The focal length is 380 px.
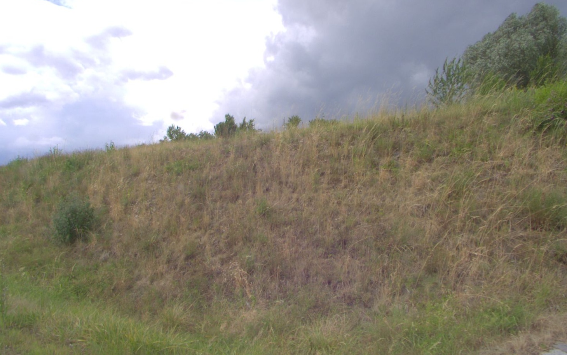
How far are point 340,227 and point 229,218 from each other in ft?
8.38

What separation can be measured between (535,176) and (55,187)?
1427 cm

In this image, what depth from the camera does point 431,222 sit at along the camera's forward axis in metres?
6.23

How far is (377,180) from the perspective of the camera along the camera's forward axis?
24.9ft

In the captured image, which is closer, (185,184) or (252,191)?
(252,191)

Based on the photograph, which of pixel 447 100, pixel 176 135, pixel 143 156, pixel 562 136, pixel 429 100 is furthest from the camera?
pixel 176 135

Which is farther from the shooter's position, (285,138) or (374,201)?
(285,138)

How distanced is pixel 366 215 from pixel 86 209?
7.13 meters

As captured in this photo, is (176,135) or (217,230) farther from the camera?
(176,135)

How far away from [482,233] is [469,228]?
0.59 ft

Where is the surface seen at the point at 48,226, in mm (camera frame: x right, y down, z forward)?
(-5907, 1188, 9335)

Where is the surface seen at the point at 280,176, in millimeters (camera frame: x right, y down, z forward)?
(-81, -30, 8911)

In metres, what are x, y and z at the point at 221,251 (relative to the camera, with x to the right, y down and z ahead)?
(-1.22, 1.40, 7.41)

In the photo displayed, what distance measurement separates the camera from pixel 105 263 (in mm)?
7750

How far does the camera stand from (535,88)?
28.0 feet

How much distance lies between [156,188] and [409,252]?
24.6ft

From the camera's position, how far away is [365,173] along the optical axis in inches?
315

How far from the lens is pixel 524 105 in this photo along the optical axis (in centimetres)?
816

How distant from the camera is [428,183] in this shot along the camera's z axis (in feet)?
23.7

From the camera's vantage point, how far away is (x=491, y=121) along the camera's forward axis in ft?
27.4

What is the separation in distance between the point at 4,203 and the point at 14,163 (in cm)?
766

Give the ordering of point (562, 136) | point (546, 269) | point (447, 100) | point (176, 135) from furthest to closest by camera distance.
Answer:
point (176, 135) → point (447, 100) → point (562, 136) → point (546, 269)

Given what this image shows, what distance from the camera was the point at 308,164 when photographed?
905cm
